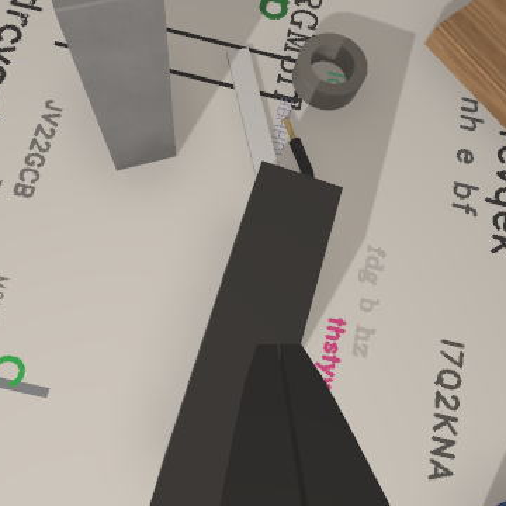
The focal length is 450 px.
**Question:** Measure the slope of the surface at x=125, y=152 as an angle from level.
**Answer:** ~90 deg.

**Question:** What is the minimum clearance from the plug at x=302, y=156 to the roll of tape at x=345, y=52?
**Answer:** ~2.2 cm.

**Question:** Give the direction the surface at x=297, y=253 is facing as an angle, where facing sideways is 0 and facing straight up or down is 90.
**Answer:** ~90 deg.

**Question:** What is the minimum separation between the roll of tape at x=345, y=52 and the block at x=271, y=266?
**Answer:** ~9.8 cm.

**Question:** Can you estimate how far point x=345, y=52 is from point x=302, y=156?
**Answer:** ~8.5 cm.

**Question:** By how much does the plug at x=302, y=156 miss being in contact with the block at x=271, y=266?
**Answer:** ~3.7 cm.

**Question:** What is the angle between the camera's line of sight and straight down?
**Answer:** ~16 deg.

